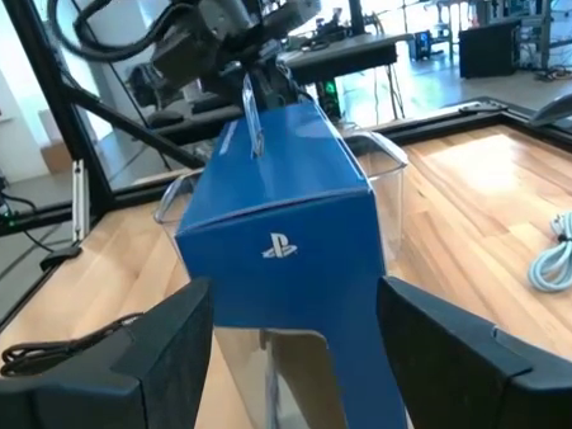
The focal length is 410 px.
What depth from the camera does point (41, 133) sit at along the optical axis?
14.956 feet

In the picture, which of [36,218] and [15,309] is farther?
[36,218]

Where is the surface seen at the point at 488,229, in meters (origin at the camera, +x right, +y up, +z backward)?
(0.205, -0.015, -0.428)

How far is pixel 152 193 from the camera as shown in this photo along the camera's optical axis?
29.24 inches

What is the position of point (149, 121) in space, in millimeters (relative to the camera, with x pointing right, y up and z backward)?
(-361, 245, -1068)

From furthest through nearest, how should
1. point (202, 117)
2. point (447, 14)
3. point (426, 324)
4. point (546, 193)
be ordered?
point (447, 14) > point (202, 117) > point (546, 193) > point (426, 324)

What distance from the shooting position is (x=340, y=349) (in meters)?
0.150

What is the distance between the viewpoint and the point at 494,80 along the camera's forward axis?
4.174 metres

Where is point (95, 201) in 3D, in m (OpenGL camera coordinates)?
(-0.346, 0.024, -0.730)

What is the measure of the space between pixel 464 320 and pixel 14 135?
17.762 ft

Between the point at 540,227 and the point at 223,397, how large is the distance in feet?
1.103

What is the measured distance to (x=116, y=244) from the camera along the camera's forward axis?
60.2 centimetres

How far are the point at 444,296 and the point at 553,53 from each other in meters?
4.580

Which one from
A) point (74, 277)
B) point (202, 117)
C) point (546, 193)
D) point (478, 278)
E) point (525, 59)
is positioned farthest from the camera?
point (525, 59)

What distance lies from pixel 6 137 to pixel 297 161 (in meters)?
5.362

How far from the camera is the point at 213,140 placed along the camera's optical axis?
3.541 ft

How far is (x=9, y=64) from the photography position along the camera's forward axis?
4.279 meters

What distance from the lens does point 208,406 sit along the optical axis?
292mm

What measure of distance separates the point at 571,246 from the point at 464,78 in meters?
4.761

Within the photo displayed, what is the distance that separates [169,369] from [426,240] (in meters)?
0.402

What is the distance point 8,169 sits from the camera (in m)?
4.537

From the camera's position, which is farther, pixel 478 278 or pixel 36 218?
pixel 36 218

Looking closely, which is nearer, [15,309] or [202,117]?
[15,309]
